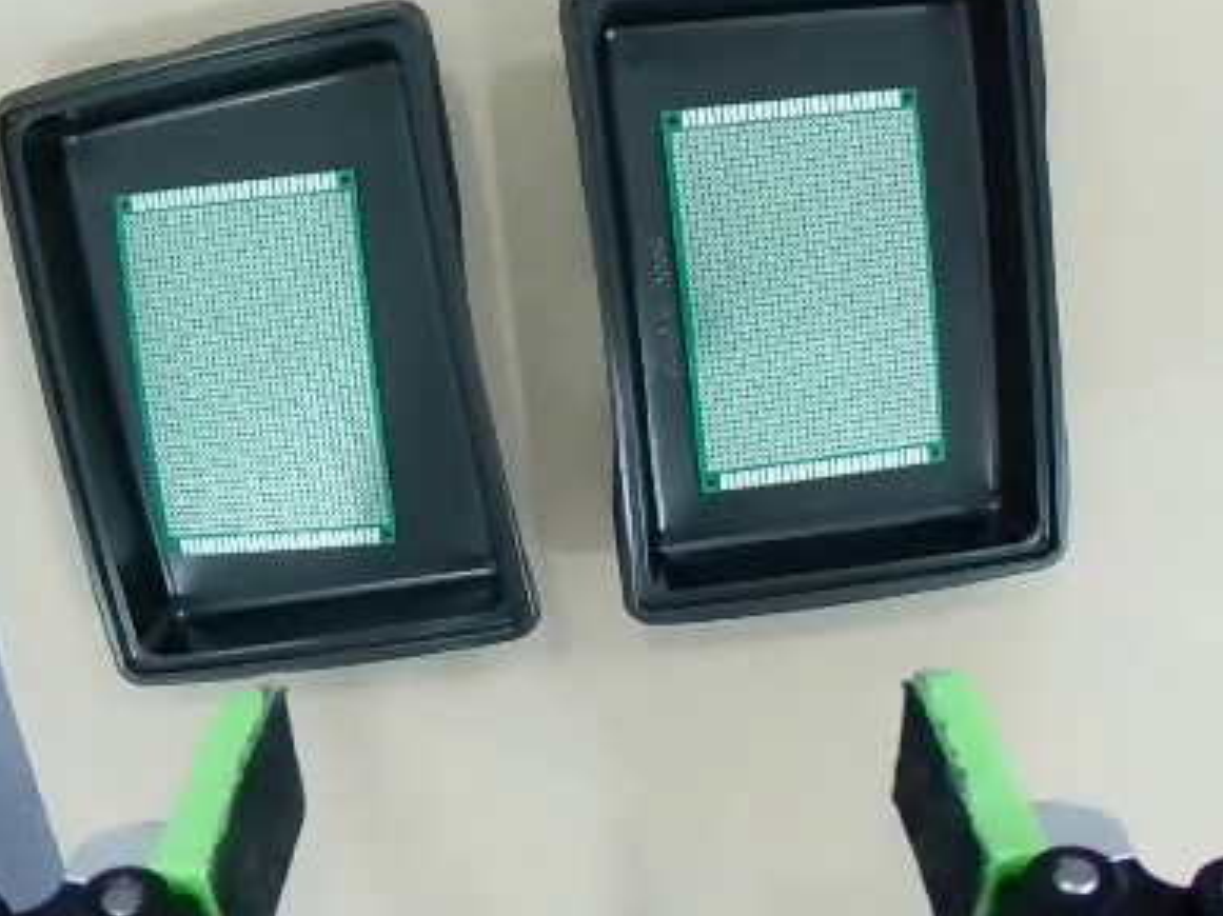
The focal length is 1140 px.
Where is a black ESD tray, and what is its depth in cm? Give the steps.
Pixel: (937, 23)
Edges: (601, 301), (1051, 253)
Span in pixels = √((1051 - 601)² + (301 - 253)²) = 453 px
Actual span ≈ 13.4 cm
Depth = focal length × actual span / span in pixels = 1140 × 13.4 / 453 = 33.7 cm
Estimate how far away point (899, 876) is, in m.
0.387
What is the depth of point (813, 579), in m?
0.342
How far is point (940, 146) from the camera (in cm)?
33.9
